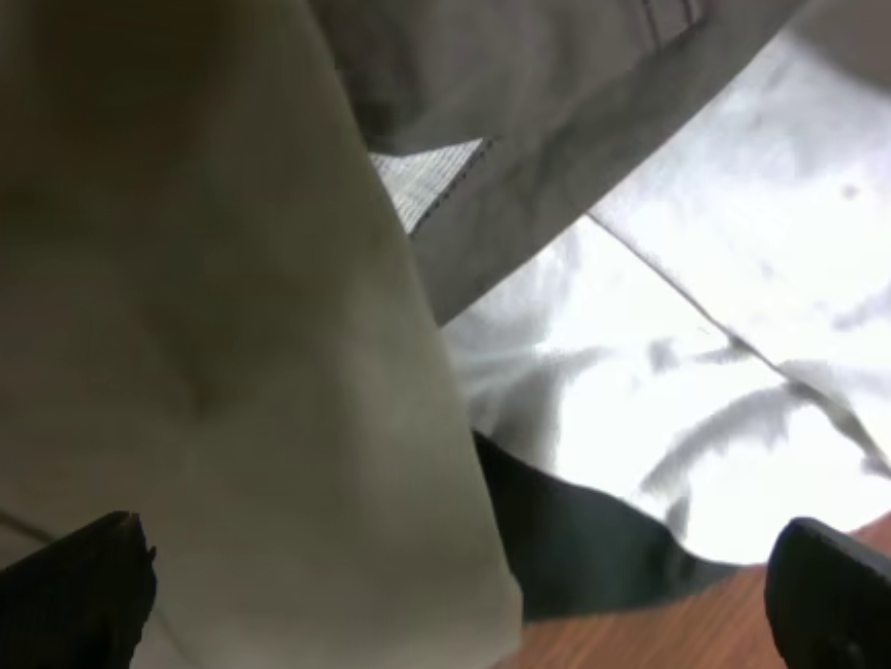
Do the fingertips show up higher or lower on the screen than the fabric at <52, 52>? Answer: lower
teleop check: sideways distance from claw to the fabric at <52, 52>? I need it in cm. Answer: 6.1cm to the left
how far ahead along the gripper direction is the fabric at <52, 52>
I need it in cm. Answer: 3.3cm
